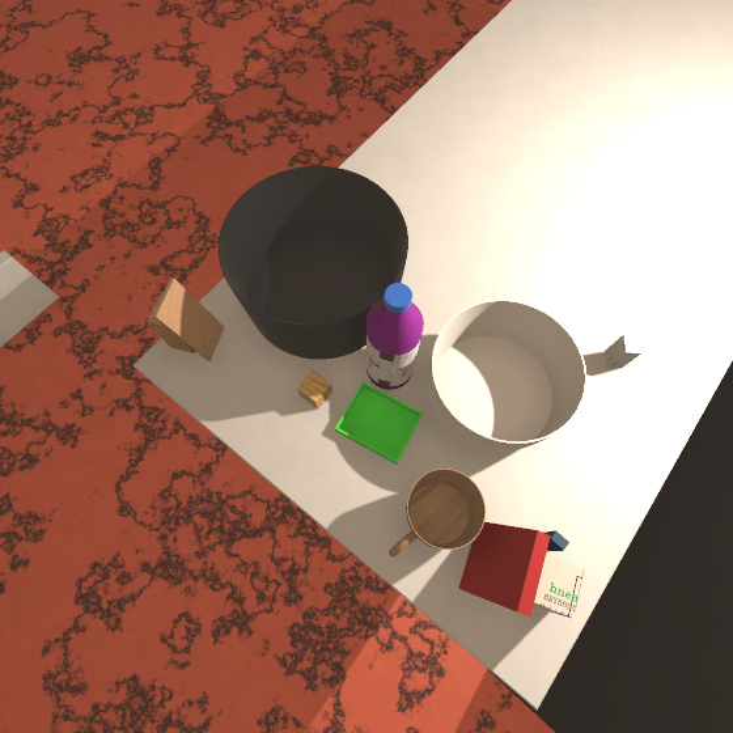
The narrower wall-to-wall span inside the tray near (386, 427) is 7 cm.
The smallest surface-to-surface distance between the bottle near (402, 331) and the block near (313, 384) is 6 cm.
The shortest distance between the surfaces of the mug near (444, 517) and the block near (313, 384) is 17 cm.
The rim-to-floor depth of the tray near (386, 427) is 1 cm.
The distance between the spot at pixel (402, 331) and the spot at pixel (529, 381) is 26 cm.
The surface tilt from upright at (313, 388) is 89°.
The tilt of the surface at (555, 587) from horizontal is 0°.
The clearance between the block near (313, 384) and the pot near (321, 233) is 3 cm.
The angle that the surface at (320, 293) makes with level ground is 0°.
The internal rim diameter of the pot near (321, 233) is 25 cm.
